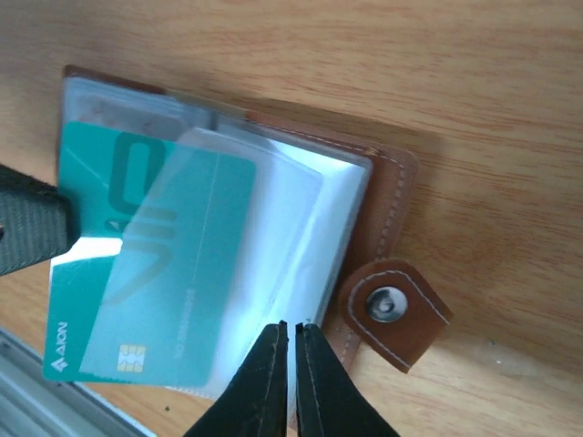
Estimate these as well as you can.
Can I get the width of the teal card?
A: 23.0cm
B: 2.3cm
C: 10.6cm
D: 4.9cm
D
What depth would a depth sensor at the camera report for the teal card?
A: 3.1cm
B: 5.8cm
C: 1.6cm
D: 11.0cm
D
